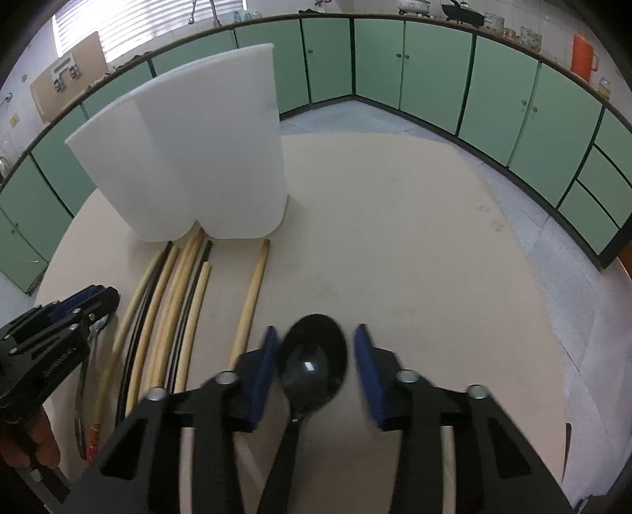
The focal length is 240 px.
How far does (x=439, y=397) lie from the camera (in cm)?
6.5

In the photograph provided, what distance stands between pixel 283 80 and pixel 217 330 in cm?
165.2

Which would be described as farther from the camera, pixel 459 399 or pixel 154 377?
pixel 154 377

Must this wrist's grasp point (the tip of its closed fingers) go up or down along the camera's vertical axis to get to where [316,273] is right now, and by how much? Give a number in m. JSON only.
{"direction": "up", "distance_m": 0.034}

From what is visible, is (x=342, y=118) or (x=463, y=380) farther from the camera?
(x=342, y=118)

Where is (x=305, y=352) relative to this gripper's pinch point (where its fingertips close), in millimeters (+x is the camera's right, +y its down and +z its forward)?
(-6, 1, -24)

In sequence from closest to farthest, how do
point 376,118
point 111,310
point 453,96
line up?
point 111,310, point 453,96, point 376,118

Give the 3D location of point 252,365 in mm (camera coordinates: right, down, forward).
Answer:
(-25, 37, 87)

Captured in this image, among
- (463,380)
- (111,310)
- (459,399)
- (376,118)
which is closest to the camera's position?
(459,399)

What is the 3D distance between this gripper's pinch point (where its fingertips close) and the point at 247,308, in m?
0.043

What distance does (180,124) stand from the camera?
83 millimetres

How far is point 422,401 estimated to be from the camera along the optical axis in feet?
0.205

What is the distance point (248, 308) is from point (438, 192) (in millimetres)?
176

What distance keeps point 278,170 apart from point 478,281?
151 mm

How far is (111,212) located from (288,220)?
0.811 ft

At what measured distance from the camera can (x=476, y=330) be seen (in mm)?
117

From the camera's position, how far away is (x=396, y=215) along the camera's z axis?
0.170m

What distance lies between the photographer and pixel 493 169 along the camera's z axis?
3.352 ft

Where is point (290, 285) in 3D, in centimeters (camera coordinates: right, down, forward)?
(-1.5, 1.0, 14.5)

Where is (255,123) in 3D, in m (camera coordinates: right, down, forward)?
(-0.030, -0.072, 0.102)

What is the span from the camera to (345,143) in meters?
0.235

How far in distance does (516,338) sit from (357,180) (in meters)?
0.174

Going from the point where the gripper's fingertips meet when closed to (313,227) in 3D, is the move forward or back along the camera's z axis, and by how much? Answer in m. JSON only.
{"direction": "forward", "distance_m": 0.040}

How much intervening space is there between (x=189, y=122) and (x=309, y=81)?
1.743 m

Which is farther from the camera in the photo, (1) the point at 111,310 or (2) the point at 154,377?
(1) the point at 111,310

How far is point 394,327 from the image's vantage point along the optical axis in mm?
125

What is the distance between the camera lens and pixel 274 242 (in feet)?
0.540
